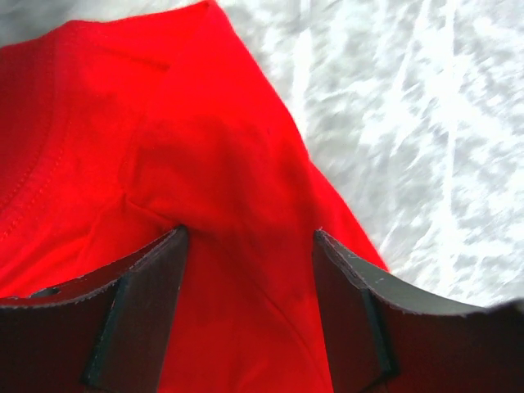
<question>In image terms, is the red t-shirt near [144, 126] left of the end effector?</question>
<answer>yes</answer>
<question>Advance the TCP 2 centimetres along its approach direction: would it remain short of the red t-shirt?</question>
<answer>yes</answer>
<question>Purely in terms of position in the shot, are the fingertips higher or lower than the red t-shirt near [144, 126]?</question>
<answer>lower</answer>
